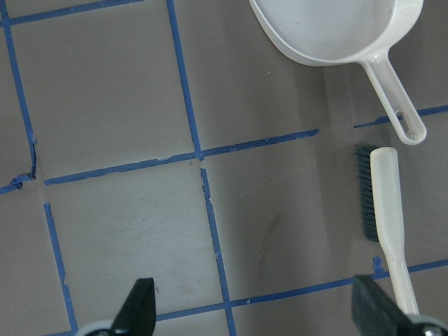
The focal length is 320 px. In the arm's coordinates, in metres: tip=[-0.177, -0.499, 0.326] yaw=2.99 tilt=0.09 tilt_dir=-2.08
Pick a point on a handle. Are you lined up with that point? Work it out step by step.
Handle: pixel (411, 132)
Going straight down, the gripper lands at: (229, 200)
Gap right in the image ≈ 0.232 m
Gap up in the image ≈ 0.092 m
Image right, in the arm's axes = (cos(yaw), sin(yaw)) = (cos(2.99), sin(2.99)) = (-0.989, 0.151)
Image up, in the arm's axes = (-sin(yaw), cos(yaw)) = (-0.151, -0.989)
Move = gap right · image right + gap up · image up = 0.232 · (-0.989, 0.151) + 0.092 · (-0.151, -0.989) = (-0.243, -0.056) m
Target = tip + move = (-0.177, -0.499) + (-0.243, -0.056) = (-0.420, -0.555) m
Length of the move = √((-0.243)² + (-0.056)²) = 0.249 m
Lined up (within 0.02 m)? 0.249 ≥ 0.02, so no
